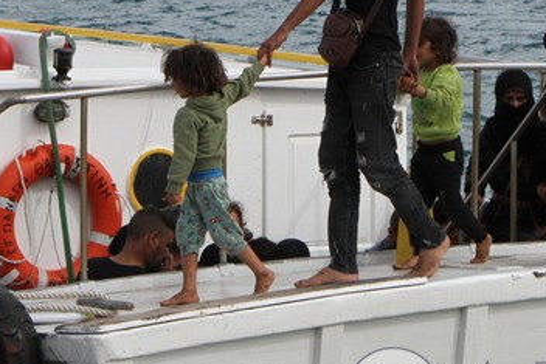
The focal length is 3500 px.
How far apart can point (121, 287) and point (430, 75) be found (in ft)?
4.94

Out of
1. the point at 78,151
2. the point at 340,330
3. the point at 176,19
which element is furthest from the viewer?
the point at 176,19

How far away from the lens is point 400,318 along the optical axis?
1197cm

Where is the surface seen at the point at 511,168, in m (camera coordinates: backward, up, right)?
(-15.18, 0.06, 1.03)

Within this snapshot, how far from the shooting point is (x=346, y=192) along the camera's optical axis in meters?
12.8

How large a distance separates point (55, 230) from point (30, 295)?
393 cm

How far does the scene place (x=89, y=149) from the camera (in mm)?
16153

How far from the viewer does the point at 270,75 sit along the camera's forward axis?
15997 millimetres

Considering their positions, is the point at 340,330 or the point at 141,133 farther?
the point at 141,133

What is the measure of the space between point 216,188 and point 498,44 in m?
46.0

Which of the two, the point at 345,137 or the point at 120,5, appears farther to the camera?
the point at 120,5

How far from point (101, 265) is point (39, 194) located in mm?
2393

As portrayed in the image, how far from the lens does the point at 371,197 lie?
59.7 feet

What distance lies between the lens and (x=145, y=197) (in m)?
16.5

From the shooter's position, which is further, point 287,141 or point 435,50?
point 287,141

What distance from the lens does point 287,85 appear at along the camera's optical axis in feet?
56.8

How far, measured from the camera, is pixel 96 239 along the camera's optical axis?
1585 centimetres

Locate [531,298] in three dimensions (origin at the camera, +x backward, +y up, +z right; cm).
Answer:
(-1243, -41, 92)

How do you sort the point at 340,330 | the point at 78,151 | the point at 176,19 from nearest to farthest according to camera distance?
the point at 340,330 → the point at 78,151 → the point at 176,19

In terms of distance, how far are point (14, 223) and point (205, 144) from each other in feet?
12.8

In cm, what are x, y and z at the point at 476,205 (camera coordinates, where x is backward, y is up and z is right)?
(-1483, -10, 86)

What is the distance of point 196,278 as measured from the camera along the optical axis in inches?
488

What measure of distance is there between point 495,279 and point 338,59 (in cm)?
96
